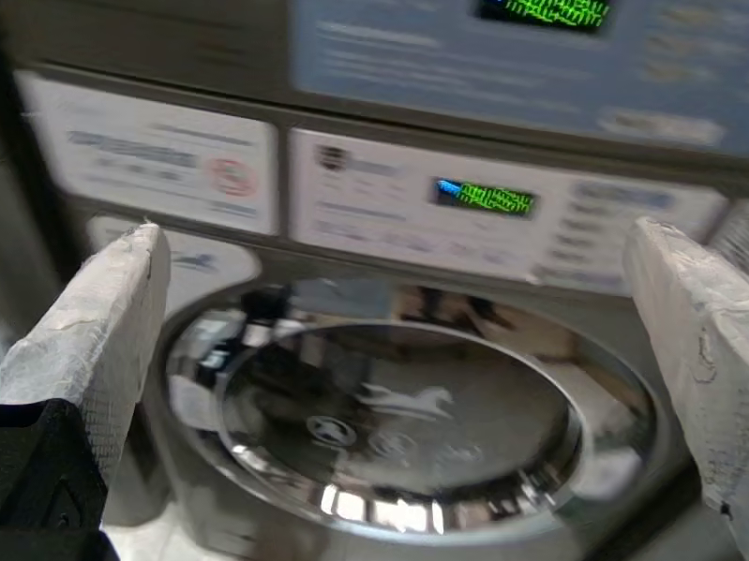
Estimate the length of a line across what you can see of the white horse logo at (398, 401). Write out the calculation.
True span: about 9.1 cm
Edges: (358, 399), (440, 404)
Span in the image = sqrt((440 - 358)^2 + (404 - 399)^2) = 82 px
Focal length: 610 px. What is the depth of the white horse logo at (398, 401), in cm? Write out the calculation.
Distance = focal length * true span / span in the image = 610 * 9.1 / 82 = 67.7 cm
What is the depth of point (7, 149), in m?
0.547
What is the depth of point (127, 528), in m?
1.150
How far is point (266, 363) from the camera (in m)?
0.654
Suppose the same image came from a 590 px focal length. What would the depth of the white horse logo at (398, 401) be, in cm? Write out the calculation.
Distance = focal length * true span / span in the image = 590 * 9.1 / 82 = 65.5 cm
